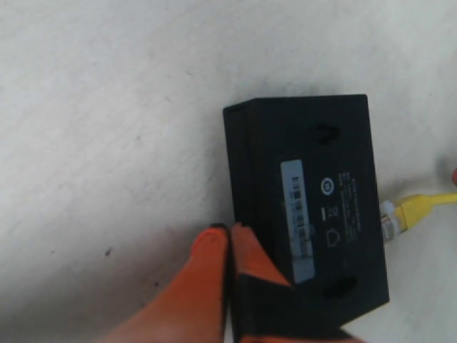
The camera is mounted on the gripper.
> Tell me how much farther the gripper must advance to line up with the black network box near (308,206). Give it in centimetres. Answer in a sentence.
Depth-wise, along the approach, the black network box near (308,206) lies in front of the fingers by 0.6cm.
